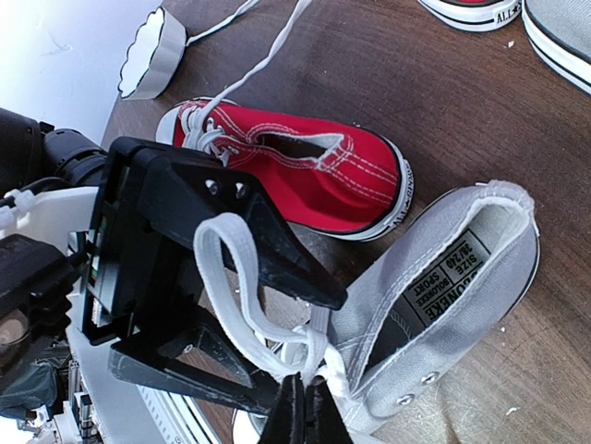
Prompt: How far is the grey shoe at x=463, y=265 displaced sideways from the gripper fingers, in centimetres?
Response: 6.1 centimetres to the right

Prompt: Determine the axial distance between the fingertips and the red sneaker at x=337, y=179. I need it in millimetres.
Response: 61 millimetres

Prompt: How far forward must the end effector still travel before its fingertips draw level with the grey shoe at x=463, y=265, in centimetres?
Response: 3.0 centimetres

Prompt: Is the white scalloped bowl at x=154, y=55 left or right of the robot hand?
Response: left

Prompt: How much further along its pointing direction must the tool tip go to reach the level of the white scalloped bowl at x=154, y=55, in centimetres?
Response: 30.5 centimetres

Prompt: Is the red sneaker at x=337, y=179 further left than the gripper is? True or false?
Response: false

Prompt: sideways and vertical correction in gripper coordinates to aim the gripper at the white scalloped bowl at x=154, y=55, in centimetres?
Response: 17.8 centimetres to the left and 14.3 centimetres up

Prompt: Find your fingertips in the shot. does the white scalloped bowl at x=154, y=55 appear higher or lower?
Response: higher

